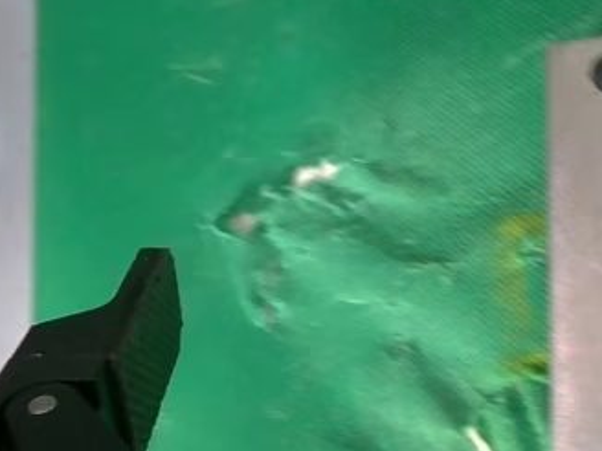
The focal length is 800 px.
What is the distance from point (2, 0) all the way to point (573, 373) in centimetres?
37.9

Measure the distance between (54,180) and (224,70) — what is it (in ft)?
0.25

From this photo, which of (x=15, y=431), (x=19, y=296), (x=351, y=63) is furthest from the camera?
(x=19, y=296)

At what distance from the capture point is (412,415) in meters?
0.19

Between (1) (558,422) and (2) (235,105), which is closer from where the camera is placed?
(1) (558,422)

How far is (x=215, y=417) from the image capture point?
0.723ft

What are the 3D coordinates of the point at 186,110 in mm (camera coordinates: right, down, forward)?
(-32, -33, 230)

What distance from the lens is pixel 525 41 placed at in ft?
0.57

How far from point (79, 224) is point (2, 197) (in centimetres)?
18.1

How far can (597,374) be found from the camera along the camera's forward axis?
151mm

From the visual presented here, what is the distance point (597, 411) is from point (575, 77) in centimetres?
6.6

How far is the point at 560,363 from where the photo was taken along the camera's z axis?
0.509 ft

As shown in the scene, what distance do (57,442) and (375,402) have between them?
0.337ft

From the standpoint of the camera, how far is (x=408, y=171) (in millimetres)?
190

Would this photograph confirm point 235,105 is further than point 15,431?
Yes

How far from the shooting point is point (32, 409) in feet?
0.36

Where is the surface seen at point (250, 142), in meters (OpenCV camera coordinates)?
(-0.013, -0.023, 0.217)

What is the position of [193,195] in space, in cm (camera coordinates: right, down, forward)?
(-3.0, -0.9, 22.8)

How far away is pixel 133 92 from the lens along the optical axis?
24.1 centimetres

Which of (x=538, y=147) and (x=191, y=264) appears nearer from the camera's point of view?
(x=538, y=147)

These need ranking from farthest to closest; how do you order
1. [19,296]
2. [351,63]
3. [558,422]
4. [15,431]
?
[19,296], [351,63], [558,422], [15,431]

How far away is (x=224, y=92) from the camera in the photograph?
222 mm
